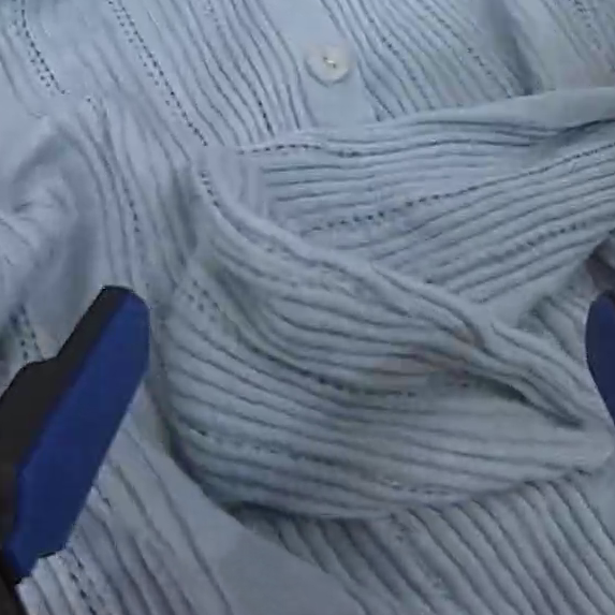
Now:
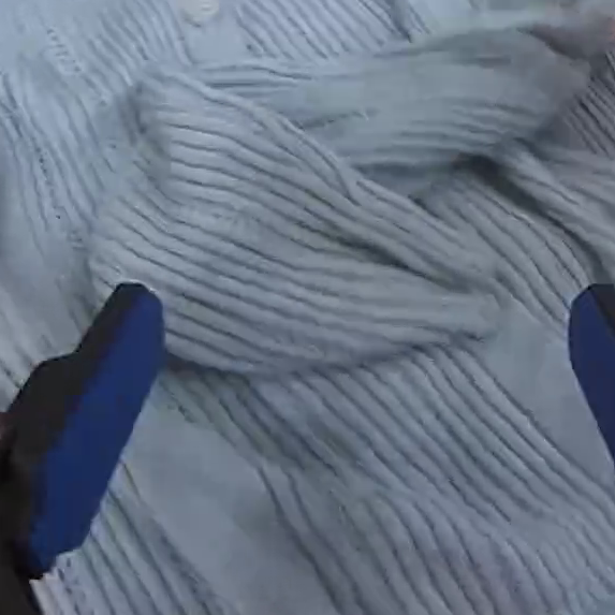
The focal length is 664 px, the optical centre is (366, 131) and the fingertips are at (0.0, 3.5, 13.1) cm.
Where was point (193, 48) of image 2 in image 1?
[316, 109]
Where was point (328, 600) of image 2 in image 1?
out of view
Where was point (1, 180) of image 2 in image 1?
[89, 238]
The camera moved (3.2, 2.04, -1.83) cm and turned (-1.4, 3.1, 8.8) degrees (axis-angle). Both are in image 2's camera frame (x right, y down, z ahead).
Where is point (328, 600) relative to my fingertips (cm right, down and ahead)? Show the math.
In image 1: out of view, so can't triangulate
Depth by eye: about 11.8 cm
Right of the camera: about -0.8 cm
Down from the camera: about 10.2 cm
Offset = (right, down, depth) - fingertips = (-0.8, 10.2, 11.8) - (0.0, 3.5, 13.1) = (-0.8, 6.7, -1.3) cm
If I closed now, would that point be between the fingertips? no
